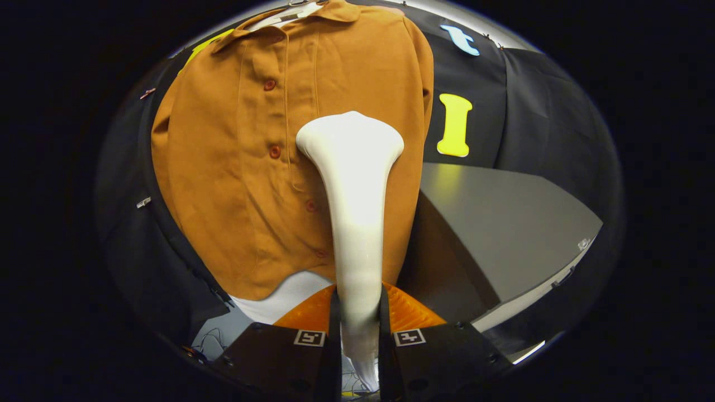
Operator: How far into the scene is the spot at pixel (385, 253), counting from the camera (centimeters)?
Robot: About 23 cm
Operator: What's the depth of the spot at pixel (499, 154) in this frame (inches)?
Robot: About 27 in
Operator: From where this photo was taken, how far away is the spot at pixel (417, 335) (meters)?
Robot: About 0.06 m
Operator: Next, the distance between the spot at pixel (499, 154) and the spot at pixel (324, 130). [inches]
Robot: About 37 in
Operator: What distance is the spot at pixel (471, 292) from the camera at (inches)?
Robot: About 4 in
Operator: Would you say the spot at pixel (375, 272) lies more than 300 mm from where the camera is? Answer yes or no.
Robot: No
